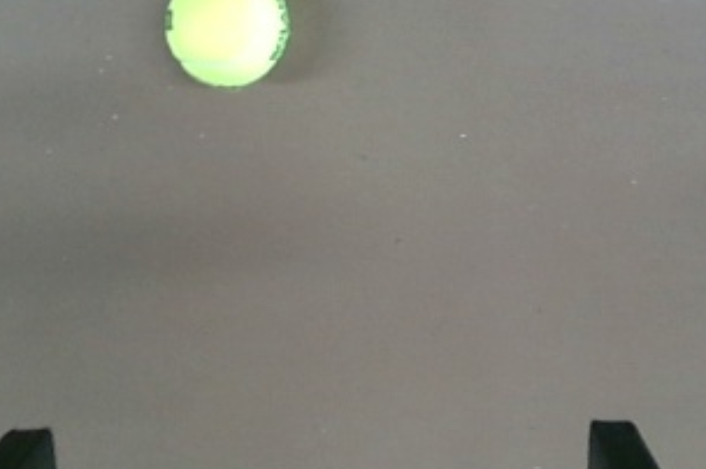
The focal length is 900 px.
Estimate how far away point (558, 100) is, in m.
0.547
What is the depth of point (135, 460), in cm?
59.3
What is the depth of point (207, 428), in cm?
58.9
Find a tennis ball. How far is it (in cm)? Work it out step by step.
Position in the image: (226, 12)
Opposite edges: (166, 24), (286, 24)
Size in the image = 286 − 166 = 120 px
True size ≈ 6.6 cm
Depth = focal length × true size / size in the image = 900 × 6.6 / 120 = 49.5 cm
